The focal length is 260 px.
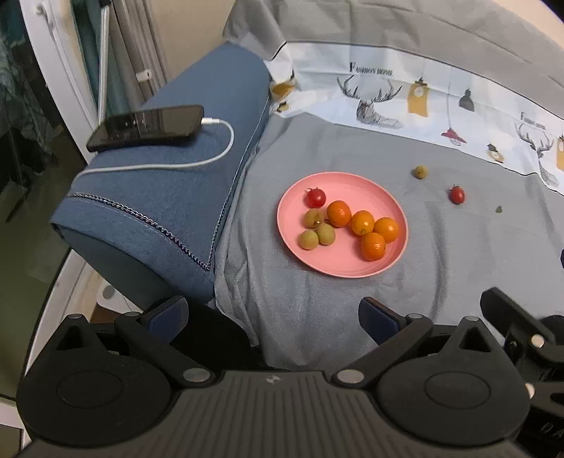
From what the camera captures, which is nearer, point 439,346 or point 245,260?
point 439,346

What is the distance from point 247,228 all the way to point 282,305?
0.396 ft

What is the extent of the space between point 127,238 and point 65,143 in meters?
0.998

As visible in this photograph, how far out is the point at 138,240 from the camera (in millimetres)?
227

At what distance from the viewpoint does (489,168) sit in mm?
477

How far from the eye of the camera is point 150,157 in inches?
10.78

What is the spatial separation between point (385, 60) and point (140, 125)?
0.623 m

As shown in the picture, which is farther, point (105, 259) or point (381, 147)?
point (381, 147)

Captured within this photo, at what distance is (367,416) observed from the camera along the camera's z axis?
0.146 feet

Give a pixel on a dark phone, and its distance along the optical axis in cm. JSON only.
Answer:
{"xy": [148, 125], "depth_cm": 29.2}

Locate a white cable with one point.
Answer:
(198, 163)

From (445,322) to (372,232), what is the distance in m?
0.171

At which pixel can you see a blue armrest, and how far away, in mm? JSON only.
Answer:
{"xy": [169, 197], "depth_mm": 264}

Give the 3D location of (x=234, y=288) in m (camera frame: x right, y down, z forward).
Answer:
(-0.051, 0.067, 0.327)

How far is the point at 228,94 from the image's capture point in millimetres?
408

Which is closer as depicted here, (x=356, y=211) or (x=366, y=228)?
(x=366, y=228)

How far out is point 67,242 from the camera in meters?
0.248

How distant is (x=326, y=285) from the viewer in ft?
1.101

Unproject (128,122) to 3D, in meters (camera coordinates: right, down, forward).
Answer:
(-0.204, -0.158, 0.300)

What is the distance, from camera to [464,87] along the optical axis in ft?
1.728
